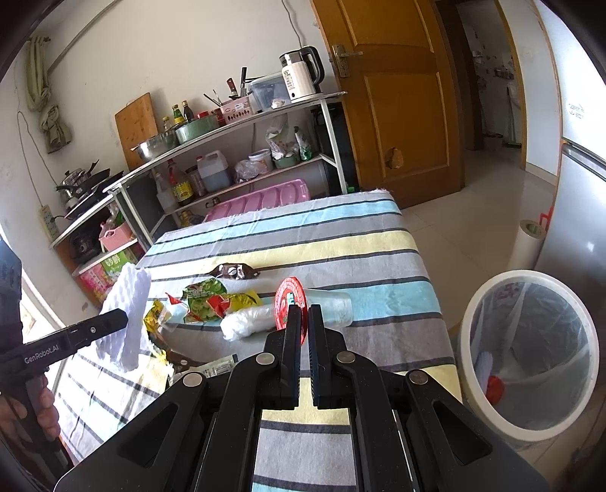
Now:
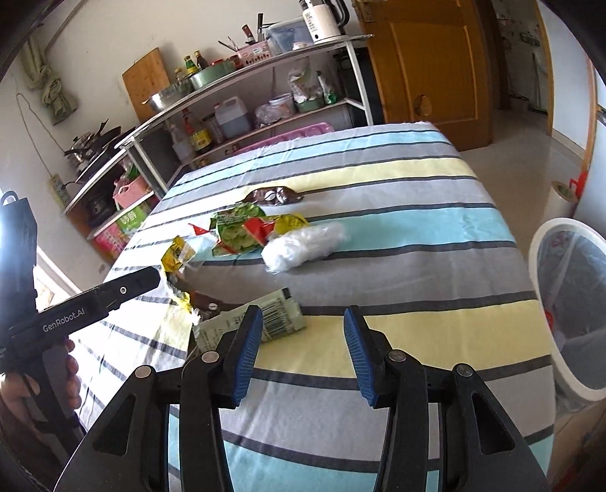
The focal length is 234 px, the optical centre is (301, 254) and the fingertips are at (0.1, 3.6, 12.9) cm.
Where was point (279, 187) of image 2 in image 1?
[240, 264]
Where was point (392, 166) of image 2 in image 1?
[338, 243]
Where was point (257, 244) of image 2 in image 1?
[218, 316]
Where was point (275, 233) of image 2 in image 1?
[230, 310]
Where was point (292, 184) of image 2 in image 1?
[252, 260]
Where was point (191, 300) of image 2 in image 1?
[167, 356]
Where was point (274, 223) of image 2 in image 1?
[230, 302]
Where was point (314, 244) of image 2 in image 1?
[258, 321]
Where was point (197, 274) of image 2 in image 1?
[172, 335]
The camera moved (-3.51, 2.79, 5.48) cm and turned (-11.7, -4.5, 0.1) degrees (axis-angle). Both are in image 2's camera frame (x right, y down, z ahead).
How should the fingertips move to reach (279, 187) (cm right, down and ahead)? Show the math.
Same point in image 1: (240, 264)
Lens distortion: too large to triangulate
Depth ≈ 26.6 cm
Right of the camera ≈ -2.5 cm
Down from the camera ≈ -7.9 cm
Offset = (right, down, depth) - fingertips = (-2.5, -7.9, 26.6) - (0.1, 3.6, 12.9) = (-2.6, -11.5, 13.7) cm
If I closed now, would that point be between the fingertips? no
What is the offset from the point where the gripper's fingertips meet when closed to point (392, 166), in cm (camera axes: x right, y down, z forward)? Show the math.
Same point in image 1: (338, 243)
Lens distortion: too large to triangulate
Depth ≈ 25.8 cm
Right of the camera ≈ 11.3 cm
Down from the camera ≈ -10.8 cm
Offset = (right, down, depth) - fingertips = (11.3, -10.8, 25.8) - (0.1, 3.6, 12.9) = (11.2, -14.4, 12.9) cm
If I closed now, would that point be between the fingertips? no
